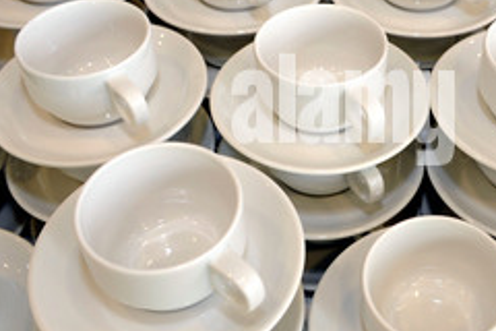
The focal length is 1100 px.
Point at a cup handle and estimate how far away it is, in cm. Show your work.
Position in the image: (236, 280)
Opposite edges: (215, 259), (259, 305)
Span in the image = √((259 - 215)² + (305 - 259)²) = 64 px
Real span ≈ 3.1 cm
Depth = focal length × real span / span in the image = 1100 × 3.1 / 64 = 53.3 cm
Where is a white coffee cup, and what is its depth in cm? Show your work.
Position in the image: (168, 230)
Opposite edges: (87, 181), (263, 290)
Span in the image = √((263 - 87)² + (290 - 181)²) = 207 px
Real span ≈ 11.6 cm
Depth = focal length × real span / span in the image = 1100 × 11.6 / 207 = 61.6 cm
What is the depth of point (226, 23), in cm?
74.6
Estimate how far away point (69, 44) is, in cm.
73.0
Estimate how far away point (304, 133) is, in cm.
65.8
